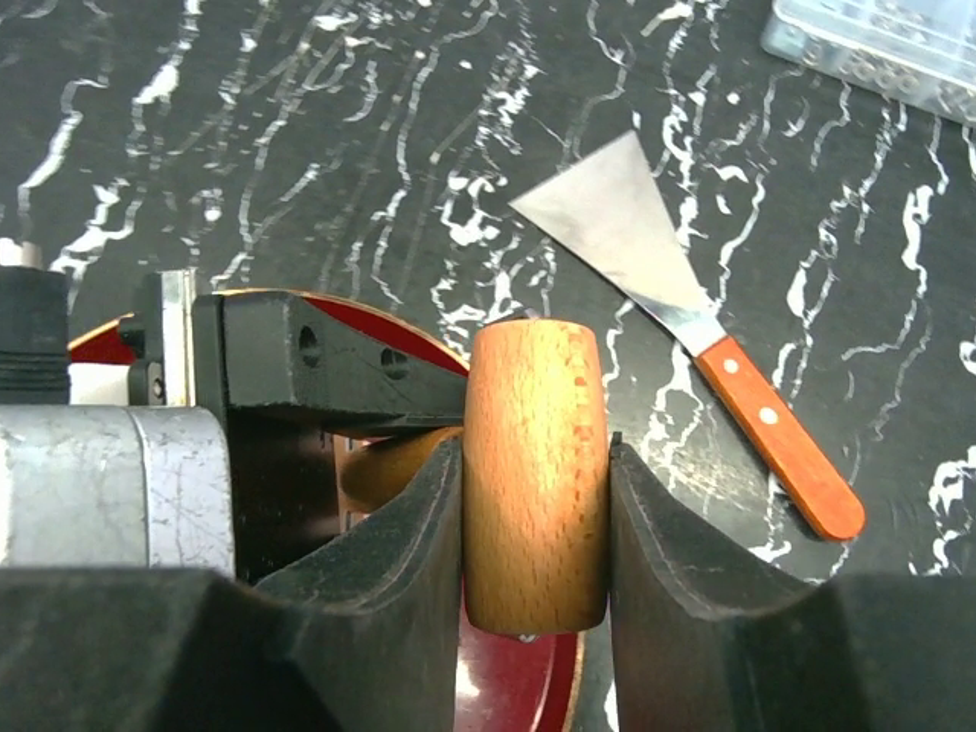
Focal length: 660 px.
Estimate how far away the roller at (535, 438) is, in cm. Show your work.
Physical size ≈ 6.0 cm
Edges: (535, 319), (535, 633)
Apparent size = 633 - 319 = 314 px
Distance from the camera = focal length * physical size / apparent size = 660 * 6.0 / 314 = 12.6 cm
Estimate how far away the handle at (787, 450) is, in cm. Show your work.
Physical size ≈ 11.4 cm
Edges: (709, 348), (853, 536)
Apparent size = sqrt((853 - 709)^2 + (536 - 348)^2) = 237 px
Distance from the camera = focal length * physical size / apparent size = 660 * 11.4 / 237 = 31.7 cm
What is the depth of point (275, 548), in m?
0.136
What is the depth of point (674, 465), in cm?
33.7
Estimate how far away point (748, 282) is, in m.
0.359
